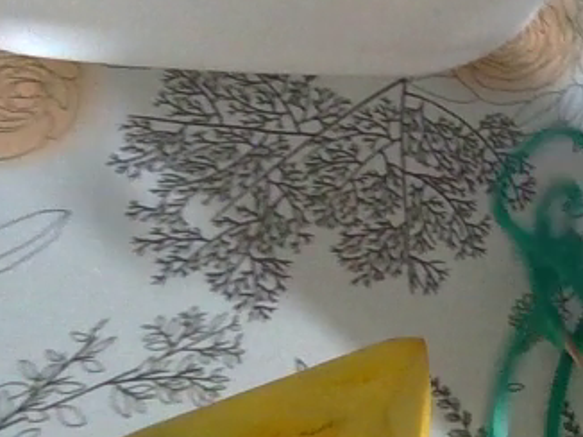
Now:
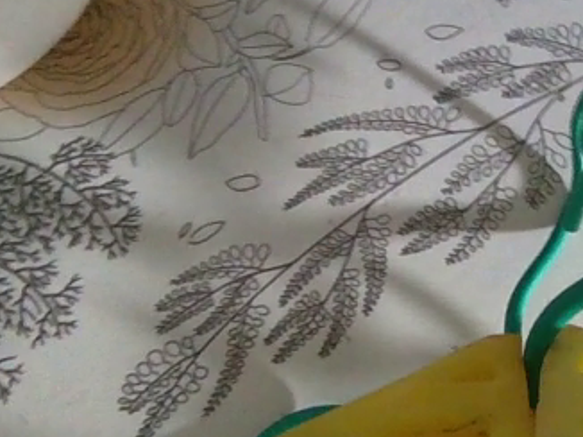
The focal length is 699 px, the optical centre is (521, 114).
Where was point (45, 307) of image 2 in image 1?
[466, 232]
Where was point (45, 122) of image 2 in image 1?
[477, 95]
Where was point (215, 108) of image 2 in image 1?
out of view
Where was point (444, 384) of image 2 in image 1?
on the gripper
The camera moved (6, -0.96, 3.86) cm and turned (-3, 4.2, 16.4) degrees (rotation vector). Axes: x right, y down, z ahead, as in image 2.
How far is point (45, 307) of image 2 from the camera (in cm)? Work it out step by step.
Same point in image 1: (466, 232)
Lens distortion: too large to triangulate
Estimated depth ≈ 11.0 cm
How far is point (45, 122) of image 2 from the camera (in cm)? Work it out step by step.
Same point in image 1: (477, 95)
Lens distortion: too large to triangulate
Estimated depth ≈ 12.1 cm
